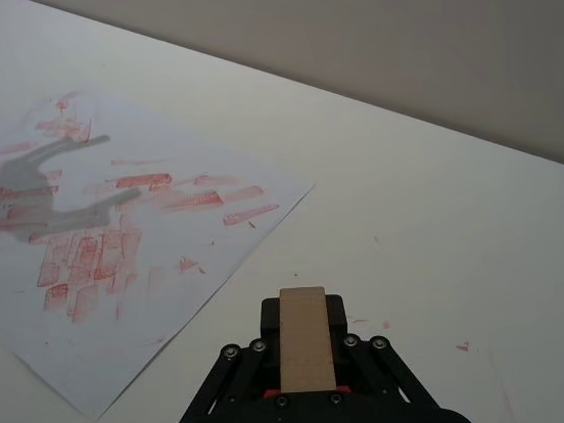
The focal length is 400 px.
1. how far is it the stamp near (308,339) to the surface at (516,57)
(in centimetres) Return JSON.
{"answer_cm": 32.7}
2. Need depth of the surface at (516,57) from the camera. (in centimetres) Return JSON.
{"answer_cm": 33.5}
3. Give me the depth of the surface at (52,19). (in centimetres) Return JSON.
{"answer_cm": 56.9}
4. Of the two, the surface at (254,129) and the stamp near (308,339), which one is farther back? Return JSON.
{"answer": "surface at (254,129)"}
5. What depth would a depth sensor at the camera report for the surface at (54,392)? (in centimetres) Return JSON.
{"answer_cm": 20.8}
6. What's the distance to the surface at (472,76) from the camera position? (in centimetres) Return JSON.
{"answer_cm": 36.2}
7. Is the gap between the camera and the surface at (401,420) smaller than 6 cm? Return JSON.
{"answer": false}
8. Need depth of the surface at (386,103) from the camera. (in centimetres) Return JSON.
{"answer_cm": 42.2}
